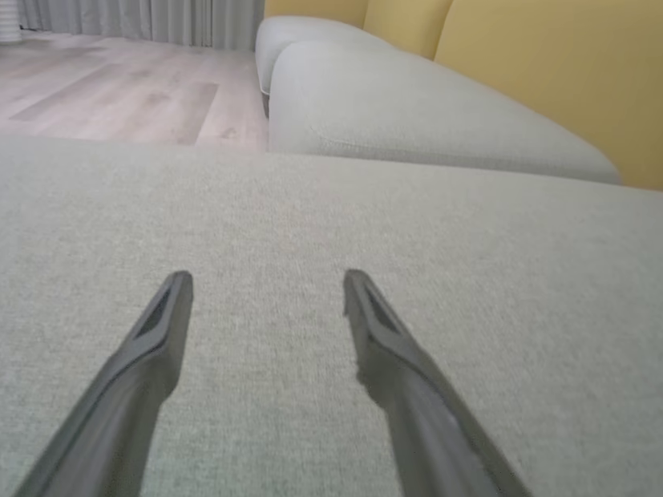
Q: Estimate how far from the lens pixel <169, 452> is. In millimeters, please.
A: 137 millimetres.
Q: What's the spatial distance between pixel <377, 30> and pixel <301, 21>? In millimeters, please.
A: 430 millimetres.
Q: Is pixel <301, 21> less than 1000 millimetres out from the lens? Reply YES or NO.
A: NO.
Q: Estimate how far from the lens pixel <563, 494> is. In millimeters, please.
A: 160 millimetres.
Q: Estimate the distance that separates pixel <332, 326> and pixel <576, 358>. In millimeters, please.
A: 124 millimetres.
